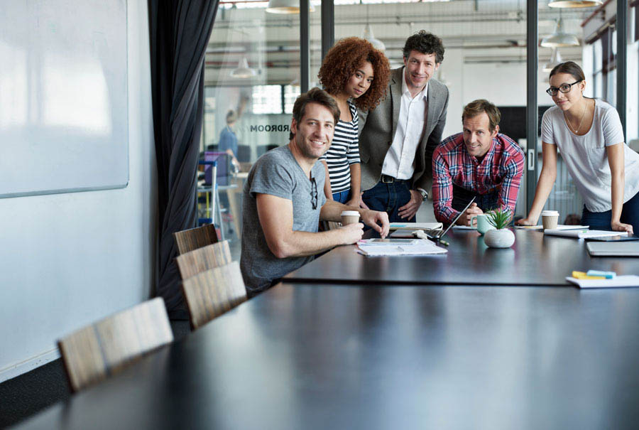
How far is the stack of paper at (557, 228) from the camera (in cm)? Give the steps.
Edge pixels: (515, 228), (588, 226)
Real size ≈ 33.9 cm
Size in pixels = √((588 - 515)² + (228 - 226)²) = 73 px
Focal length ≈ 640 px
Distance from the camera = focal length · real size / size in pixels = 640 · 33.9 / 73 = 297.2 cm
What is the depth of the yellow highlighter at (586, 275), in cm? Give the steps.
Edge pixels: (571, 273), (605, 278)
Real size ≈ 9.3 cm
Size in pixels = √((605 - 571)² + (278 - 273)²) = 34 px
Distance from the camera = focal length · real size / size in pixels = 640 · 9.3 / 34 = 175.1 cm
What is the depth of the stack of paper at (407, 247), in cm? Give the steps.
Edge pixels: (356, 250), (446, 249)
Real size ≈ 31.9 cm
Size in pixels = √((446 - 356)² + (250 - 249)²) = 90 px
Distance from the camera = focal length · real size / size in pixels = 640 · 31.9 / 90 = 226.8 cm
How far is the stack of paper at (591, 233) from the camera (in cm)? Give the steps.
Edge pixels: (544, 233), (628, 234)
Real size ≈ 35.4 cm
Size in pixels = √((628 - 544)² + (234 - 233)²) = 84 px
Distance from the camera = focal length · real size / size in pixels = 640 · 35.4 / 84 = 269.7 cm
